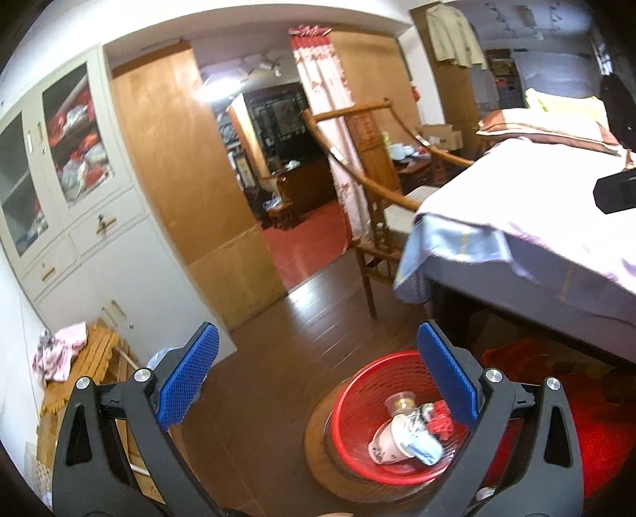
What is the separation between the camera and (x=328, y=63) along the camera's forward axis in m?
1.479

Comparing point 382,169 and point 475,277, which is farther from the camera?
point 382,169

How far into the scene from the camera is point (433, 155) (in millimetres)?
1015

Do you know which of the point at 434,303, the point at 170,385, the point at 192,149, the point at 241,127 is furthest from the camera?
the point at 241,127

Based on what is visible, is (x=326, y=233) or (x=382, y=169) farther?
(x=326, y=233)

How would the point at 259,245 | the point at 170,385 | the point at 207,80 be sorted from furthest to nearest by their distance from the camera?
the point at 207,80, the point at 259,245, the point at 170,385

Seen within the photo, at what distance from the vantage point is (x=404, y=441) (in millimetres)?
300

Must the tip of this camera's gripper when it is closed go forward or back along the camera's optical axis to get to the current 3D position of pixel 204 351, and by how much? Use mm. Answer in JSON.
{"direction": "back", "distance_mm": 37}

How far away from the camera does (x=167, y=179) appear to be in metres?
1.167

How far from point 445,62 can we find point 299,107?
256.7 cm

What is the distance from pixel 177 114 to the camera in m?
1.079

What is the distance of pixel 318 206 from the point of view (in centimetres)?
349.2

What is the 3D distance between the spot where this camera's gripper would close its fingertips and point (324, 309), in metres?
1.293

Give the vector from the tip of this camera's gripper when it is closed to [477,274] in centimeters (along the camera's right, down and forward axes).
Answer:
(20.6, -0.9, 14.0)

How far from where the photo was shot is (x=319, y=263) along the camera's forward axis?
205.6cm

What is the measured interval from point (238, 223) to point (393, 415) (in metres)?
1.390

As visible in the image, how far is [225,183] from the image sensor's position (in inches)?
54.40

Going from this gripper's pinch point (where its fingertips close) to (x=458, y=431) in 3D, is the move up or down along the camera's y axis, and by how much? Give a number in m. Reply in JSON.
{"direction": "down", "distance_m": 0.237}

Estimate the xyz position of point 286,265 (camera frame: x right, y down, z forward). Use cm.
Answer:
(-28.8, 9.4, 219.5)

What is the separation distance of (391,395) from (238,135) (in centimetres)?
412.0

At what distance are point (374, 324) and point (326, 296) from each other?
416 millimetres

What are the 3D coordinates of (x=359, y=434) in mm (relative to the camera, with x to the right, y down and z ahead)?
(70, 310, 335)

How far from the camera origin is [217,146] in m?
1.288

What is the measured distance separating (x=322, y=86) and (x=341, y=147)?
1.667 ft

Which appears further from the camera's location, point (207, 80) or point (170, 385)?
point (207, 80)

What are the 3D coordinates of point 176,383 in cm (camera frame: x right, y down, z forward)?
(-5.0, 4.6, 6.7)

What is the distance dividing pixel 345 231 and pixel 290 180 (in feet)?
4.145
